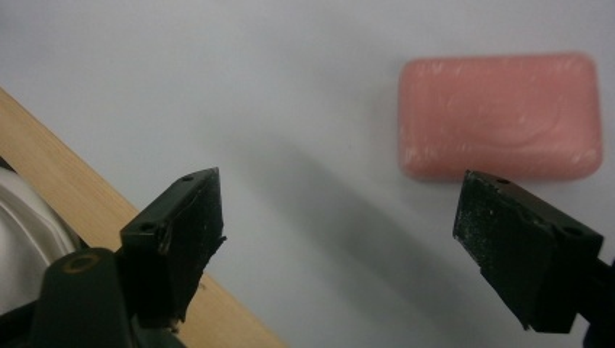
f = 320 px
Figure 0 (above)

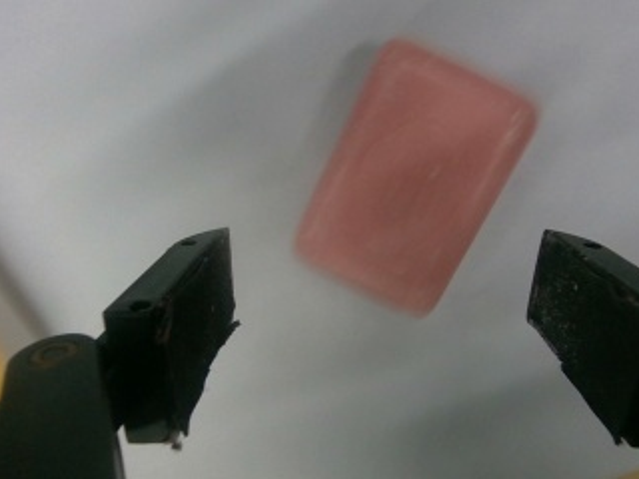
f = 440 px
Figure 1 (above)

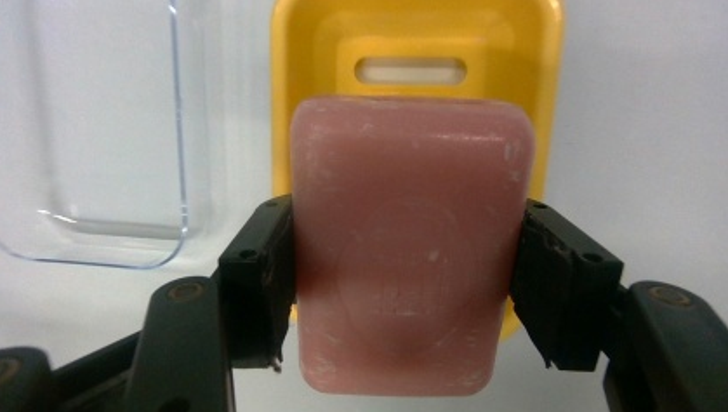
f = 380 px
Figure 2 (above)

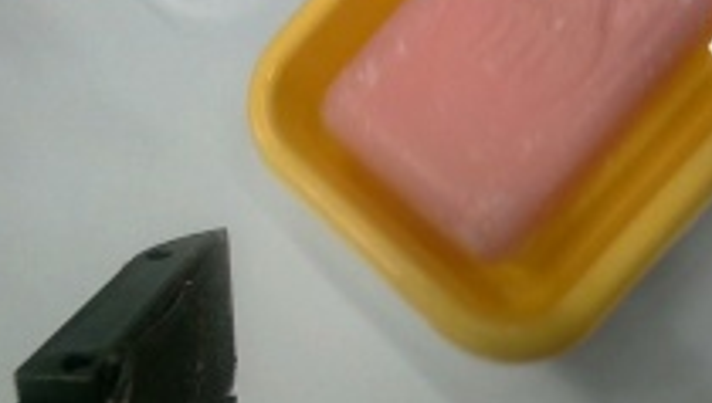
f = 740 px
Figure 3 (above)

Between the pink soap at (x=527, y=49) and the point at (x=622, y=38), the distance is 1.8cm.
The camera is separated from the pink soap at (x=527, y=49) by 14.6cm.
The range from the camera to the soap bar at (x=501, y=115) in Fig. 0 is 13.1cm.
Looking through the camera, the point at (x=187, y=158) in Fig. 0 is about 18.3cm away.
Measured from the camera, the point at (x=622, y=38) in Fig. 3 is 14.1cm away.
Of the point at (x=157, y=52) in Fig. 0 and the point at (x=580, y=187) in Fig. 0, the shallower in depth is the point at (x=580, y=187) in Fig. 0.
